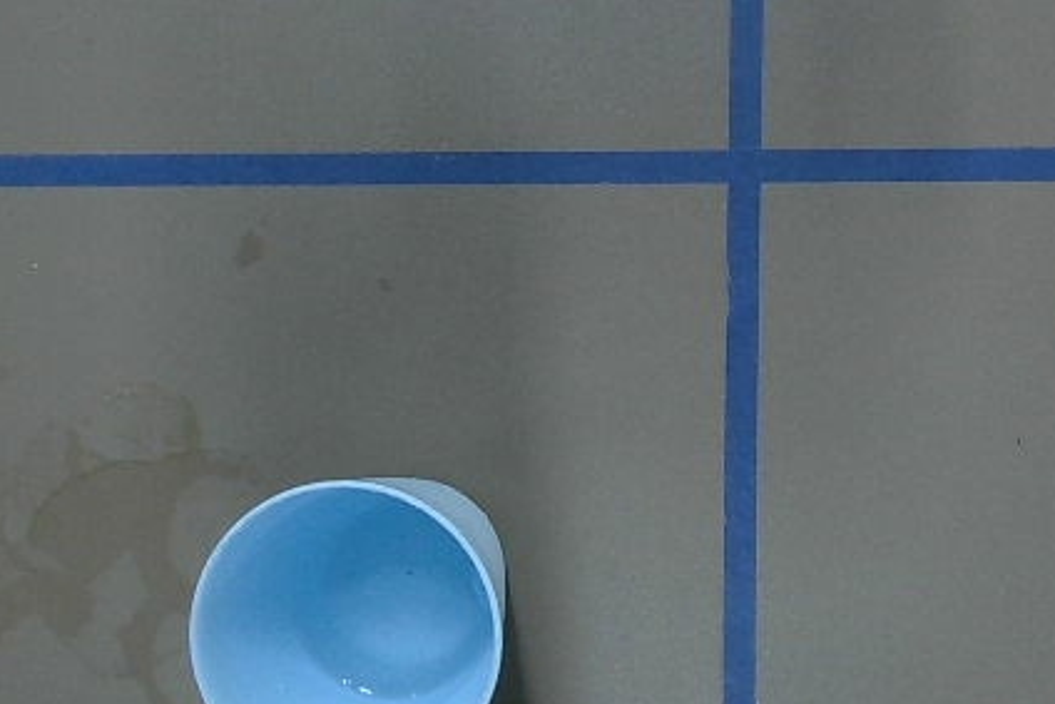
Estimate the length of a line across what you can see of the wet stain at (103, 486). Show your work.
True size ≈ 8.6 cm
Opposite edges: (72, 647), (123, 388)
Size in pixels = √((123 - 72)² + (647 - 388)²) = 264 px
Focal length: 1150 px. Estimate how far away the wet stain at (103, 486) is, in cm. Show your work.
Depth = focal length · true size / size in pixels = 1150 · 8.6 / 264 = 37.5 cm
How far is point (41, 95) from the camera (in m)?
0.37
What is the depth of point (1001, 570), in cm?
35.0
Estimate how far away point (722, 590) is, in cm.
35.7
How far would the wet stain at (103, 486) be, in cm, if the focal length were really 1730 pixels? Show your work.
Depth = focal length · true size / size in pixels = 1730 · 8.6 / 264 = 56.4 cm
